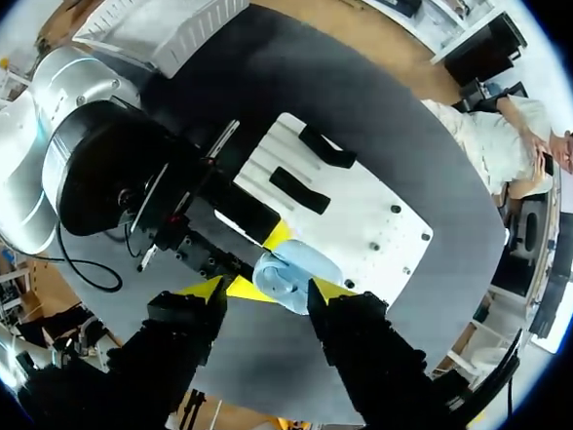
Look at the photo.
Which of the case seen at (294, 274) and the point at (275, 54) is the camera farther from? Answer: the point at (275, 54)
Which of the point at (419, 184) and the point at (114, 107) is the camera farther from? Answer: the point at (419, 184)
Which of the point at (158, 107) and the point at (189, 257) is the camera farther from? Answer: the point at (158, 107)
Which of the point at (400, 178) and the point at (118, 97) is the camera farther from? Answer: the point at (400, 178)
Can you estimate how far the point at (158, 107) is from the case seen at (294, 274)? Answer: roughly 289 millimeters
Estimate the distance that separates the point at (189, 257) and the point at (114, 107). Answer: roughly 104 millimeters
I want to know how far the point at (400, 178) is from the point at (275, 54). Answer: roughly 263 millimeters
